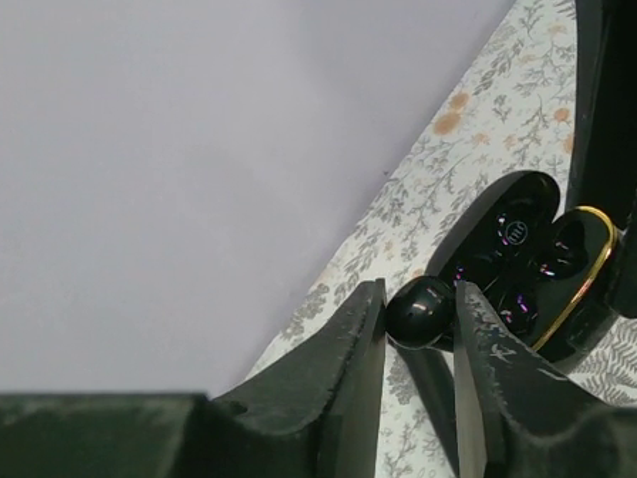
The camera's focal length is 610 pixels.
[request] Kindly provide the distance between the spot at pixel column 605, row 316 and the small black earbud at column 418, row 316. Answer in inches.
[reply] Close to 2.3 inches.
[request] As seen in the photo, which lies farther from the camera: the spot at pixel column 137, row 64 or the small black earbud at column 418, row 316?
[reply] The spot at pixel column 137, row 64 is deeper.
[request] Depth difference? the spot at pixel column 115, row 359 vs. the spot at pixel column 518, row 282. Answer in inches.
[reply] It's 19.5 inches farther away.
